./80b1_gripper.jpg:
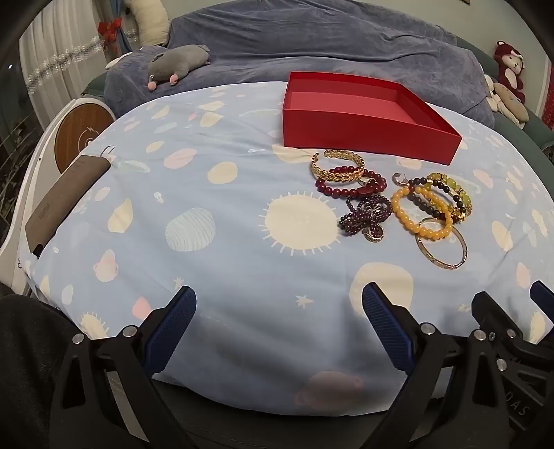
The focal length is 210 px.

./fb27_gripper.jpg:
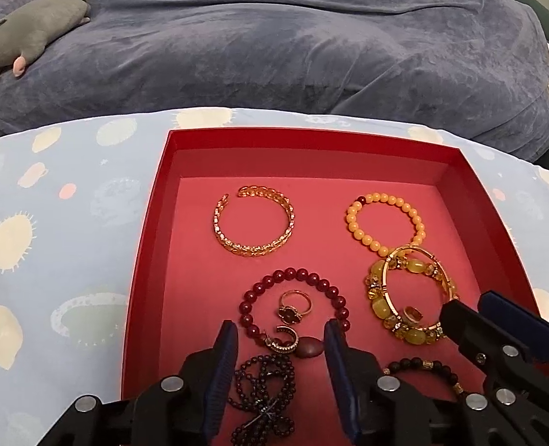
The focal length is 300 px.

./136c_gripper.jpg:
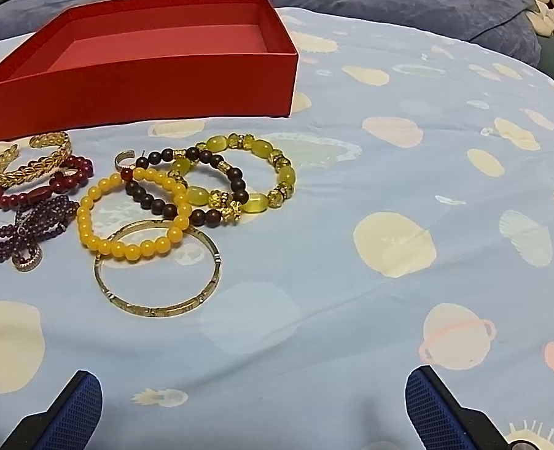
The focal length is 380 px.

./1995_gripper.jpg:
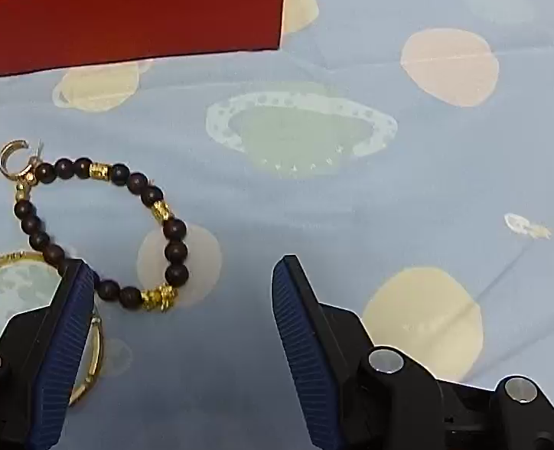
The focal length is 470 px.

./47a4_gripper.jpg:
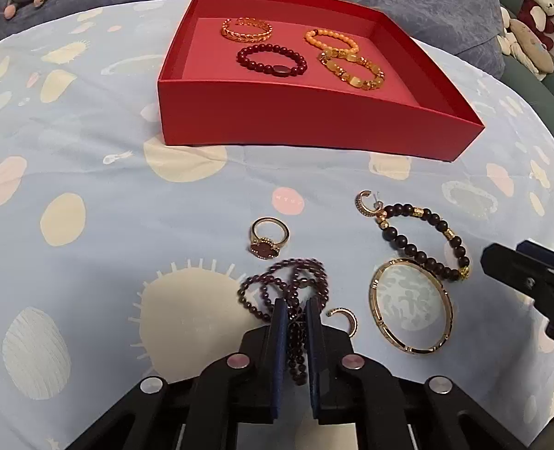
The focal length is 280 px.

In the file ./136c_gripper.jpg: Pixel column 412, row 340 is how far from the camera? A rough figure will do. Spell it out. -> one hundred fifty-four millimetres
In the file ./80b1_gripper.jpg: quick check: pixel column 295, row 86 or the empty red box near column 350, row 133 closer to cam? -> the empty red box near column 350, row 133
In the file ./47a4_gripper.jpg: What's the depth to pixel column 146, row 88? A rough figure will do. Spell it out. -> one hundred ninety-five millimetres
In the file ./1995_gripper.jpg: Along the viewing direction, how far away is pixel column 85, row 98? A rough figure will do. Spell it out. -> one hundred eighty-two millimetres
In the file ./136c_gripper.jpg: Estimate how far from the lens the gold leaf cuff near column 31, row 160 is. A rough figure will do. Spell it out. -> two hundred twenty-three millimetres
